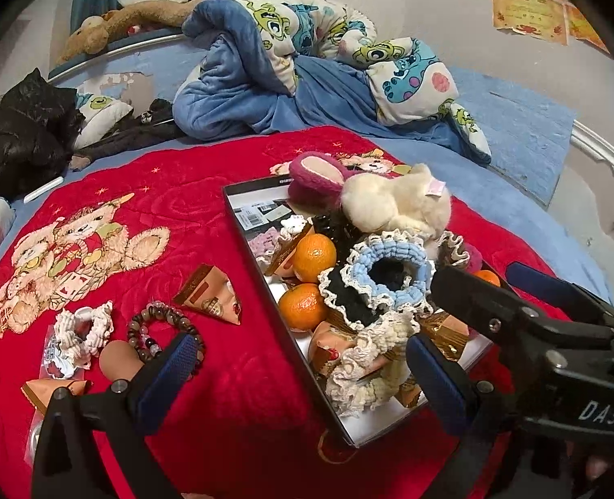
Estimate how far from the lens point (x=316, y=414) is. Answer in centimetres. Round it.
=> 14 cm
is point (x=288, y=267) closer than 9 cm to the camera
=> no
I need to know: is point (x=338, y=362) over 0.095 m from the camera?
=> yes
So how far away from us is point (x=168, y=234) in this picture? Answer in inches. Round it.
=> 11 in
